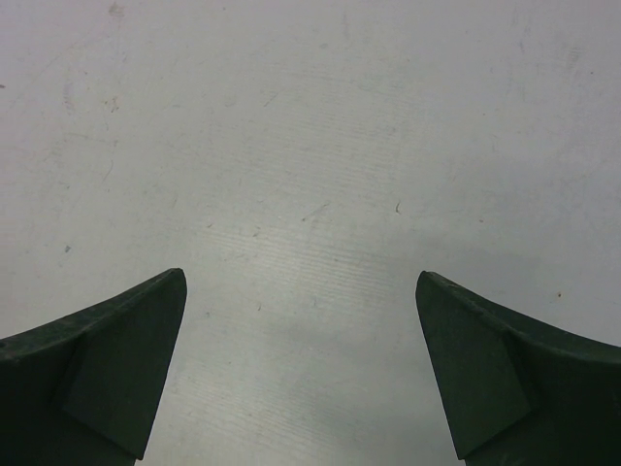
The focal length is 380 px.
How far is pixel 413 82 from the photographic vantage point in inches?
11.08

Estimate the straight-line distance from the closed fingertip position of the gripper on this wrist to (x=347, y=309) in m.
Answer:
0.112

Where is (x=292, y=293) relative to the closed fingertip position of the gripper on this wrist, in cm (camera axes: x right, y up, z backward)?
(-0.8, -2.3, -11.1)

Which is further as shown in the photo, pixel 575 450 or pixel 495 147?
pixel 495 147

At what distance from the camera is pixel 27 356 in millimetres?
65

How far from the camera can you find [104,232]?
296 millimetres

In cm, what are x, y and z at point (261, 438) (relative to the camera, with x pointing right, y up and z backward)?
(-3.0, -13.2, -24.3)

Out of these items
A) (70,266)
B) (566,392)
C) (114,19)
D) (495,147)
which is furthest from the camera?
(114,19)

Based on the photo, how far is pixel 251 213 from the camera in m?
0.279

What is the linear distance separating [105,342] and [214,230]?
19.4 cm

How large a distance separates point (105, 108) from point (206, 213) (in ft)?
0.455

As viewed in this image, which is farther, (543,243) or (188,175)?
(188,175)

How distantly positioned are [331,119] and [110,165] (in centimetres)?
18.3

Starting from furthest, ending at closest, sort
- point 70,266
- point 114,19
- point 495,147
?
point 114,19
point 70,266
point 495,147

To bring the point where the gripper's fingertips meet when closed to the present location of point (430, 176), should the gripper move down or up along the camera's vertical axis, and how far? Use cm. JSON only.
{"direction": "up", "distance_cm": 5.7}

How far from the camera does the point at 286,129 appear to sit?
290 millimetres

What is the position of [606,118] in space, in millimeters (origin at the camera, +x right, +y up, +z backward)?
(199, 75, -252)

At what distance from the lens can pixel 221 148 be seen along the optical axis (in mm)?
295

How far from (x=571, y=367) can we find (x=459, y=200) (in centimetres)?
20.5

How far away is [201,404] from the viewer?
254 mm

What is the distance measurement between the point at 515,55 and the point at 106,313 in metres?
0.306

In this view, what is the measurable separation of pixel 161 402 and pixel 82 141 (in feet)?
0.725

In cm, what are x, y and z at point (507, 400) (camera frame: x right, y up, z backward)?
(4.4, -3.8, -8.4)

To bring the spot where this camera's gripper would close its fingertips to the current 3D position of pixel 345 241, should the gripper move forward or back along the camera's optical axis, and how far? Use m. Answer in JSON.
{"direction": "forward", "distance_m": 0.113}

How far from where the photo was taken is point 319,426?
0.239 metres

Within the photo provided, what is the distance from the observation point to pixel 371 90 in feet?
0.936

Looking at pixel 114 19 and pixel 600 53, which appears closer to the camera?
pixel 600 53
